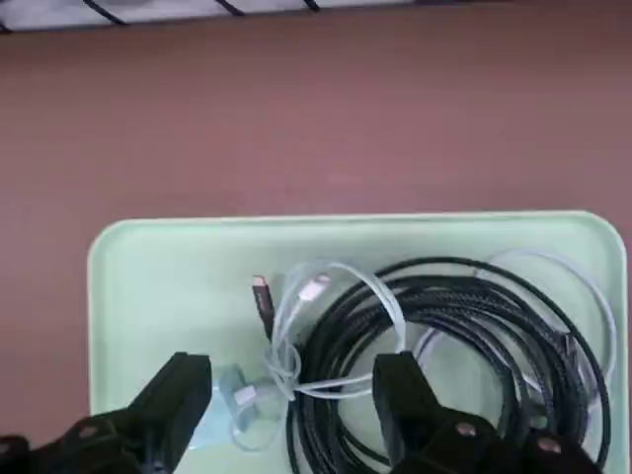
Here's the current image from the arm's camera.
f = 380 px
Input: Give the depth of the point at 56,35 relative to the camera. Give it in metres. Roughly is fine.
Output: 0.30 metres.
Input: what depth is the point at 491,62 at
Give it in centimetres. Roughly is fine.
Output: 28 centimetres.
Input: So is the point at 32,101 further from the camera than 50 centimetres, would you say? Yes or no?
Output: No.
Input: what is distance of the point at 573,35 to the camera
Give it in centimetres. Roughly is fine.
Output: 27 centimetres.
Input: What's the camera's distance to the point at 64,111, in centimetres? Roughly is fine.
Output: 29 centimetres.
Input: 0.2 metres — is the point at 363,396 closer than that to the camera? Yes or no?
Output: No.
